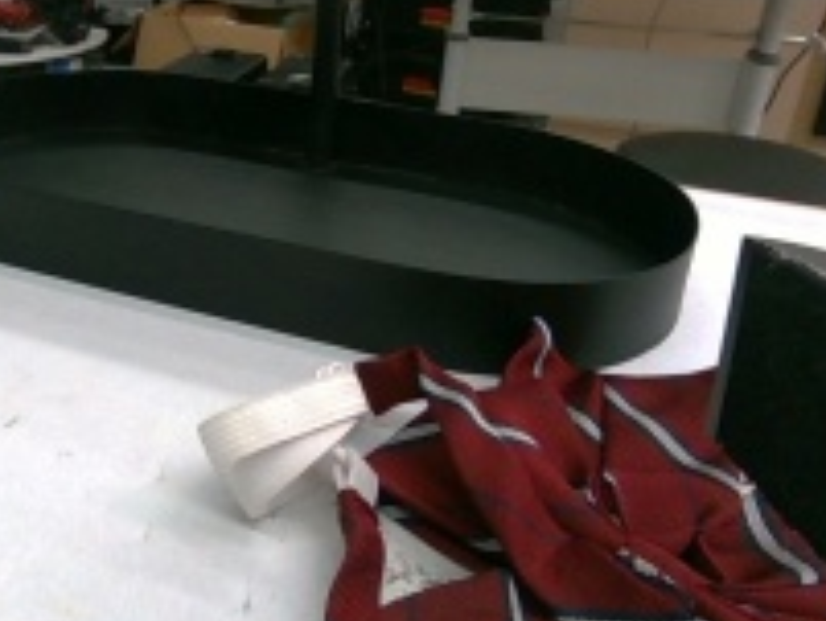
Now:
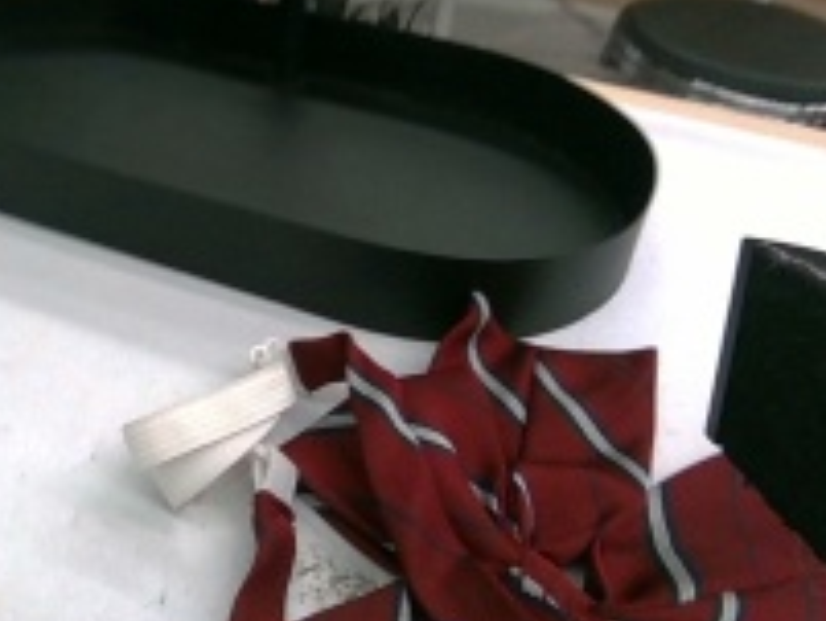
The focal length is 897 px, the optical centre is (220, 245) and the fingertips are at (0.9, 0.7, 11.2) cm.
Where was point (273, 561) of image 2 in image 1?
[365, 553]
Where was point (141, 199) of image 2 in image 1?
[195, 243]
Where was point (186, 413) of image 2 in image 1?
[264, 408]
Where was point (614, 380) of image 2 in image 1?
[686, 399]
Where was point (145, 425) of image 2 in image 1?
[223, 421]
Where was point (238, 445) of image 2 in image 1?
[318, 443]
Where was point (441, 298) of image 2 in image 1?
[501, 325]
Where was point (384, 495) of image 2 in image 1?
[476, 486]
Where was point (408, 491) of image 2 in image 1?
[501, 482]
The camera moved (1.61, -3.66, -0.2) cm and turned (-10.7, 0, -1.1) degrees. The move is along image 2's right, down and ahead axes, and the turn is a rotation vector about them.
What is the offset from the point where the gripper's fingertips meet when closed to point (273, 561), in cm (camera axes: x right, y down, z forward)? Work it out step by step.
In image 1: (365, 553)
Lens distortion: small
Corrected for the turn = (365, 553) rotated by (10.7, 0, 1.1) degrees = (354, 378)
Parallax in y = 378 - 561 = -183 px
Pixels from centre = 378 - 245 = 133 px
Depth = (focal length * move down - pixels from centre * move ahead) / parallax = (897 * (-3.66) - 133 * (-0.2)) / (-183) = (-3283.02 - (-26.6)) / (-183) = -3256.42 / (-183) = 17.8 cm
Right of the camera = (x - centre x) * depth / focal length = (273 - 220) * 17.8 / 897 = 1.1 cm
Down from the camera = (y - centre y) * depth / focal length = (561 - 245) * 17.8 / 897 = 6.3 cm
Offset = (right, down, depth) - fingertips = (1.1, 6.3, 17.8) - (0.9, 0.7, 11.2) = (0.2, 5.6, 6.6) cm
Would the fingertips close on that exact spot? no
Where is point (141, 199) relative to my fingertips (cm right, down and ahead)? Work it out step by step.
In image 1: (195, 243)
Lens distortion: small
Corrected for the turn = (195, 243) rotated by (10.7, 0, 1.1) degrees = (196, 73)
Parallax in y = 73 - 199 = -126 px
Pixels from centre = 73 - 245 = -172 px
Depth = (focal length * move down - pixels from centre * move ahead) / parallax = (897 * (-3.66) - (-172) * (-0.2)) / (-126) = (-3283.02 - 34.4) / (-126) = -3317.42 / (-126) = 26.3 cm
Right of the camera = (x - centre x) * depth / focal length = (141 - 220) * 26.3 / 897 = -2.3 cm
Down from the camera = (y - centre y) * depth / focal length = (199 - 245) * 26.3 / 897 = -1.3 cm
Offset = (right, down, depth) - fingertips = (-2.3, -1.3, 26.3) - (0.9, 0.7, 11.2) = (-3.2, -2.0, 15.1) cm
Would the fingertips close on that exact spot? no
